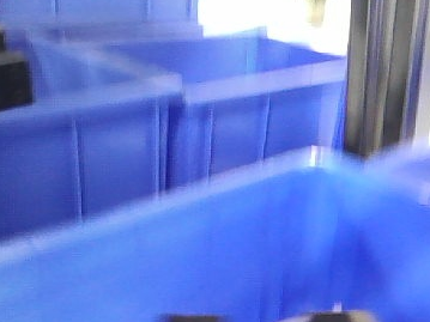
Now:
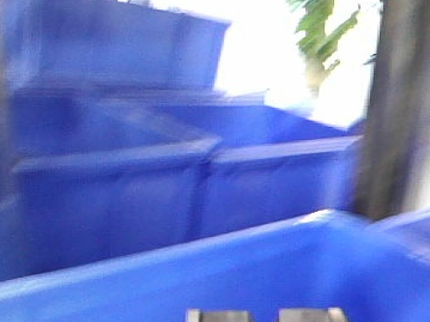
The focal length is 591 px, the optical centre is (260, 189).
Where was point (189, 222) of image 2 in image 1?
[164, 172]
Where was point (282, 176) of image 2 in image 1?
[268, 113]
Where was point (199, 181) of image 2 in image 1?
[169, 126]
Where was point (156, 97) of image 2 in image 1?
[124, 34]
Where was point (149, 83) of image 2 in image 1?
[117, 19]
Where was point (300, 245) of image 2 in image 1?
[285, 194]
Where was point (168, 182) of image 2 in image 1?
[132, 129]
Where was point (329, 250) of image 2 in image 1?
[322, 197]
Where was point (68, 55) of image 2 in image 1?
out of view
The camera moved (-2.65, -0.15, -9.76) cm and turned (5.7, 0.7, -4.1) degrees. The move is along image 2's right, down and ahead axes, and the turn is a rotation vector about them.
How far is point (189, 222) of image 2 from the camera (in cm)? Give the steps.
Same point in image 1: (164, 172)
Lens distortion: small
Without the rotation = (164, 172) rotated by (-5.7, -0.7, 4.1) degrees = (156, 224)
Disparity in x = 156 − 189 = -33 px
Pixels from centre = 156 − 260 = -104 px
Depth = (focal length × move right − pixels from centre × move ahead) ÷ disparity = (591 × (-2.65) − (-104) × (-9.76)) ÷ (-33) = (-1566.15 − 1015.04) ÷ (-33) = -2581.19 ÷ (-33) = 78.2 cm
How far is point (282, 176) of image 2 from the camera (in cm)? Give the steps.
Same point in image 1: (268, 113)
Lens distortion: small
Without the rotation = (268, 113) rotated by (-5.7, -0.7, 4.1) degrees = (264, 173)
Disparity in x = 264 − 282 = -18 px
Pixels from centre = 264 − 260 = 4 px
Depth = (focal length × move right − pixels from centre × move ahead) ÷ disparity = (591 × (-2.65) − 4 × (-9.76)) ÷ (-18) = (-1566.15 − (-39.04)) ÷ (-18) = -1527.11 ÷ (-18) = 84.8 cm
